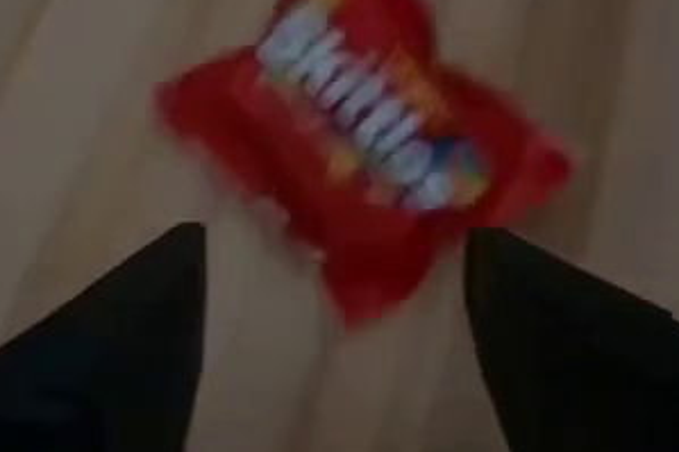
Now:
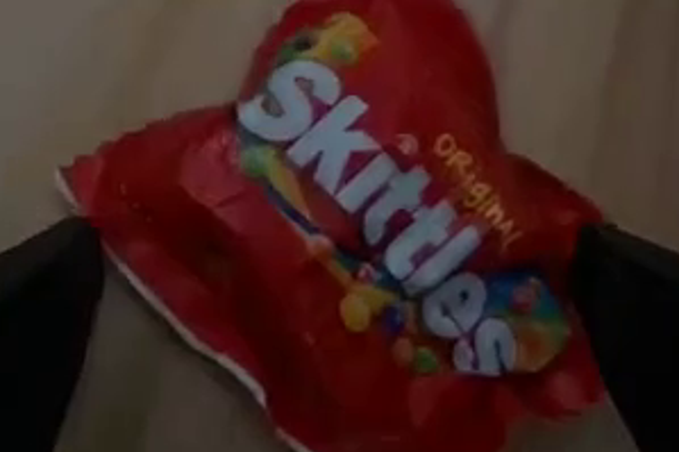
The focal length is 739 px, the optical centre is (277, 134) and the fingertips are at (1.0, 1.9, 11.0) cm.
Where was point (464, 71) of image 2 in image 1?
[408, 10]
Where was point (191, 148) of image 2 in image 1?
[231, 73]
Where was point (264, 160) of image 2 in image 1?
[276, 75]
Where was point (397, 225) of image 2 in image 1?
[364, 112]
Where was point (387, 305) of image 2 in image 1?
[358, 168]
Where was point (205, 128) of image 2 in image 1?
[239, 59]
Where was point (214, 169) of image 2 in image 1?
[245, 84]
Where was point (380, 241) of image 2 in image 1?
[352, 124]
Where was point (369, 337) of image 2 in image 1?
[348, 187]
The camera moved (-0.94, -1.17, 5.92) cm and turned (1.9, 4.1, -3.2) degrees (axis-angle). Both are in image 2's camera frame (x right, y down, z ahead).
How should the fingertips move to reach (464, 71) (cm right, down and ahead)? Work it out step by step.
In image 1: (408, 10)
Lens distortion: small
Corrected for the turn = (408, 10) rotated by (-1.9, -4.1, 3.2) degrees = (359, 42)
Shift in x = 359 - 464 = -105 px
Pixels from centre = 359 - 277 = 82 px
Depth = (focal length · move right - pixels from centre · move ahead) / shift = (739 · (-0.94) - 82 · 5.92) / (-105) = (-694.66 - 485.44) / (-105) = -1180.1 / (-105) = 11.2 cm
Right of the camera = (x - centre x) · depth / focal length = (464 - 277) · 11.2 / 739 = 2.8 cm
Down from the camera = (y - centre y) · depth / focal length = (71 - 134) · 11.2 / 739 = -1.0 cm
Offset = (right, down, depth) - fingertips = (2.8, -1.0, 11.2) - (1.0, 1.9, 11.0) = (1.8, -2.9, 0.2) cm
Would the fingertips close on that exact spot? no
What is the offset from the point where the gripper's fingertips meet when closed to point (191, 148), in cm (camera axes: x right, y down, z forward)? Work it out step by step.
In image 1: (231, 73)
Lens distortion: small
Corrected for the turn = (231, 73) rotated by (-1.9, -4.1, 3.2) degrees = (181, 93)
Shift in y = 93 - 148 = -55 px
Pixels from centre = 93 - 134 = -41 px
Depth = (focal length · move down - pixels from centre · move ahead) / shift = (739 · (-1.17) - (-41) · 5.92) / (-55) = (-864.63 - (-242.72)) / (-55) = -621.91 / (-55) = 11.3 cm
Right of the camera = (x - centre x) · depth / focal length = (191 - 277) · 11.3 / 739 = -1.3 cm
Down from the camera = (y - centre y) · depth / focal length = (148 - 134) · 11.3 / 739 = 0.2 cm
Offset = (right, down, depth) - fingertips = (-1.3, 0.2, 11.3) - (1.0, 1.9, 11.0) = (-2.3, -1.7, 0.3) cm
Would the fingertips close on that exact spot? maybe
